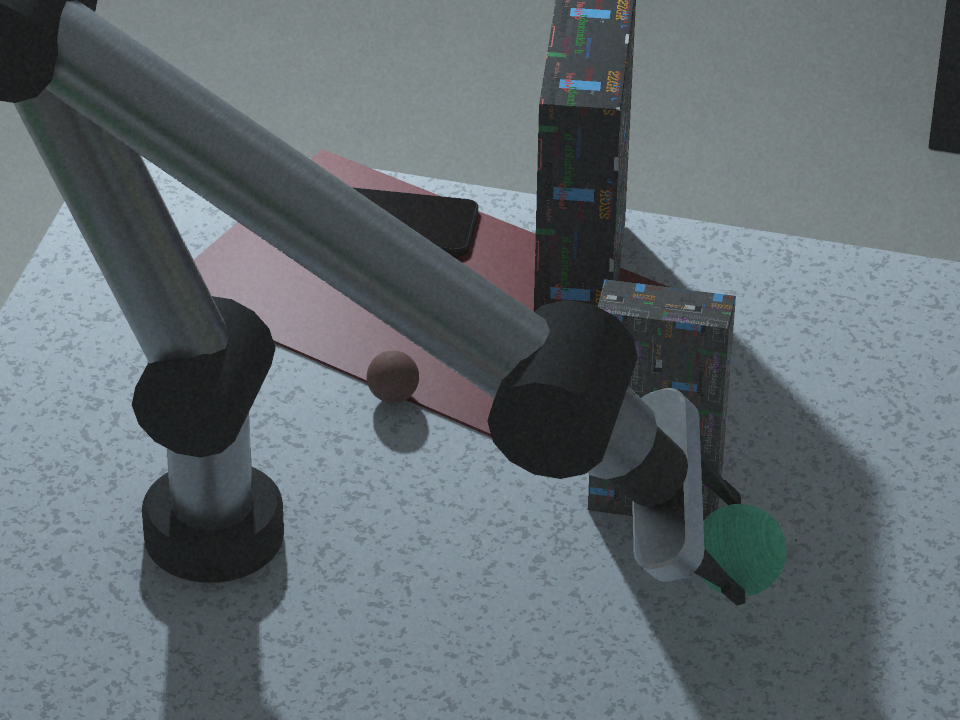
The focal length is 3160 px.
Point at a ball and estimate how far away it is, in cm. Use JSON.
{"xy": [745, 546], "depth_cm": 212.9}
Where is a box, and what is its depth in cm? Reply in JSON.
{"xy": [583, 149], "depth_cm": 231.8}
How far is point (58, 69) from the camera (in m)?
1.996
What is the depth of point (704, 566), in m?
2.090
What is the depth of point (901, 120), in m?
3.927
